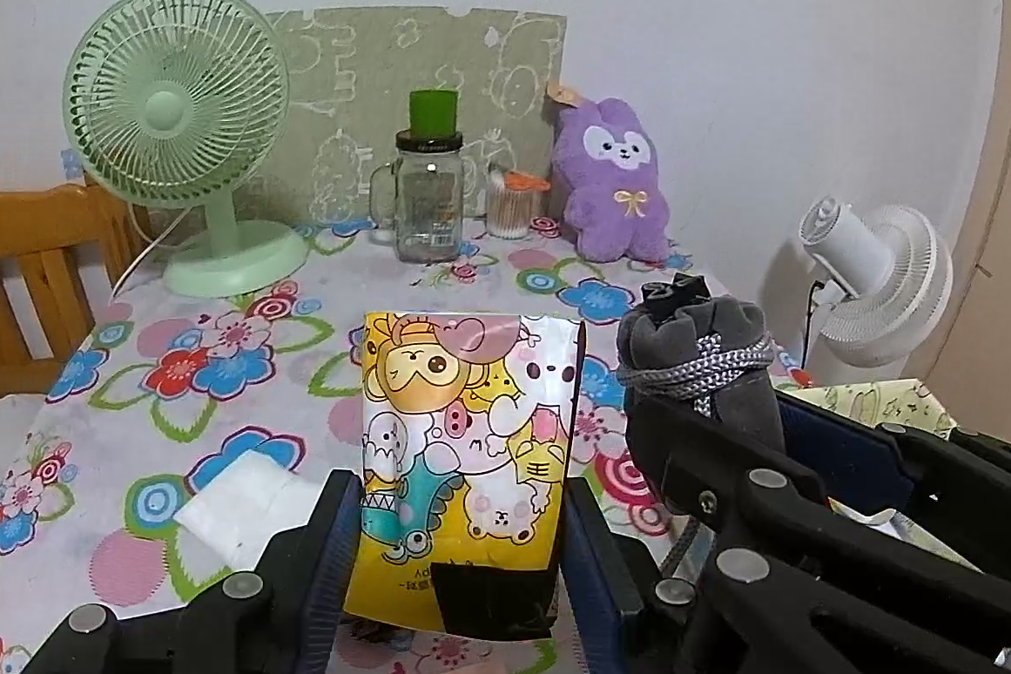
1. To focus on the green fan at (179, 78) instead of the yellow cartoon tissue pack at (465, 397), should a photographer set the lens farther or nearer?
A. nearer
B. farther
B.
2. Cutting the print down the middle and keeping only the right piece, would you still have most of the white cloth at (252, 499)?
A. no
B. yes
A.
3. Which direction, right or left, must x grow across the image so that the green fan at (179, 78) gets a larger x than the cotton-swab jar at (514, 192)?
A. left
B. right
A.
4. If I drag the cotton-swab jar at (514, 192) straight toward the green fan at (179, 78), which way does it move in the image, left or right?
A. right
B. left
B.
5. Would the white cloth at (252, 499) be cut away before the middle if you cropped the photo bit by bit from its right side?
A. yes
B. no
B.
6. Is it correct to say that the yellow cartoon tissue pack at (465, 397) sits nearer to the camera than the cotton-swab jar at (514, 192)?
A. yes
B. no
A.
